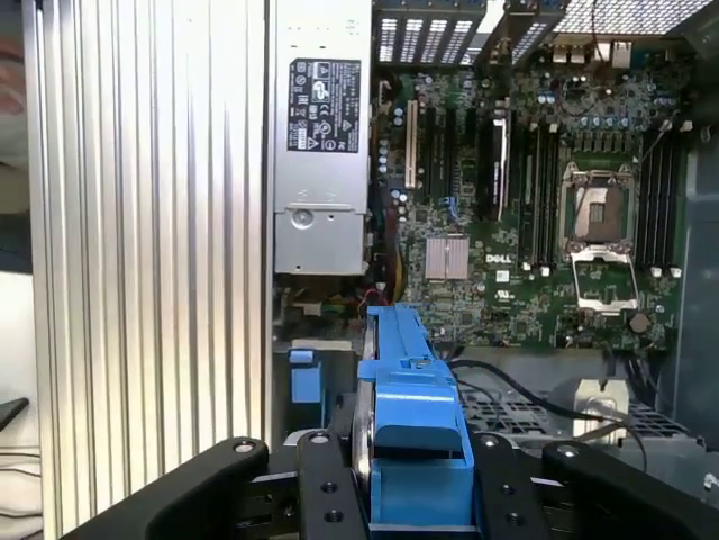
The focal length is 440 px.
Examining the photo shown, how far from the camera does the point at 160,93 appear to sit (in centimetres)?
47.0

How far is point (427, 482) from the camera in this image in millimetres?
90

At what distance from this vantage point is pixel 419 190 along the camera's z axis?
0.453 metres

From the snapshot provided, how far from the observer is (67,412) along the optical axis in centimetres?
49.7

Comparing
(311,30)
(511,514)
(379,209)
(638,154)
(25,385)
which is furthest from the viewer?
(25,385)

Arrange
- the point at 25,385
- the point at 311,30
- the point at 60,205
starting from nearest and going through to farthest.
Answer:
the point at 311,30 < the point at 60,205 < the point at 25,385

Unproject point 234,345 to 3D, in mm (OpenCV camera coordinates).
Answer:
(-143, 82, 493)

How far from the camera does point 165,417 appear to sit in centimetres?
49.5

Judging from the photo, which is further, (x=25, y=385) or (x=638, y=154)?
(x=25, y=385)

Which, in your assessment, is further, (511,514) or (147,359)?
(147,359)

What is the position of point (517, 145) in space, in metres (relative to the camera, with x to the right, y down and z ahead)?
(0.159, -0.129, 0.447)

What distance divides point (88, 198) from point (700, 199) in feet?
2.108

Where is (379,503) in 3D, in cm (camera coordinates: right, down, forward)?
(0.4, 4.6, 8.8)

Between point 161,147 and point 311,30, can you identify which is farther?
point 161,147

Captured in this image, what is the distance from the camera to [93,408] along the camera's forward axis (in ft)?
1.622

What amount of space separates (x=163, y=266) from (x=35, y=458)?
1.294ft

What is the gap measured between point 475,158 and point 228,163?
0.263 meters

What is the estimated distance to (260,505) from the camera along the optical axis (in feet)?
0.309

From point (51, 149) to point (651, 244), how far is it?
25.60 inches

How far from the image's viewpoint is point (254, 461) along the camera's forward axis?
0.094 m

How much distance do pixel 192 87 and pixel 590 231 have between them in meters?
0.448

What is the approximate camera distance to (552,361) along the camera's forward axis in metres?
0.474

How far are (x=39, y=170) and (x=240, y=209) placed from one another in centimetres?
22.5
